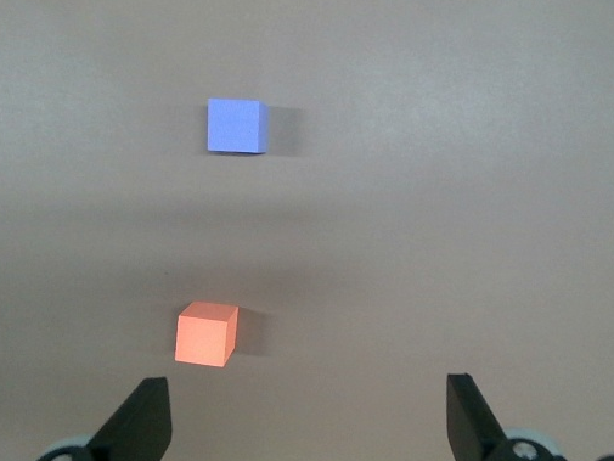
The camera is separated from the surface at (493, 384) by 0.639 meters.
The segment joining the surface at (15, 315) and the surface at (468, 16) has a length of 0.726 meters.
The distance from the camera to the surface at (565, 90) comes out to 0.563 meters.
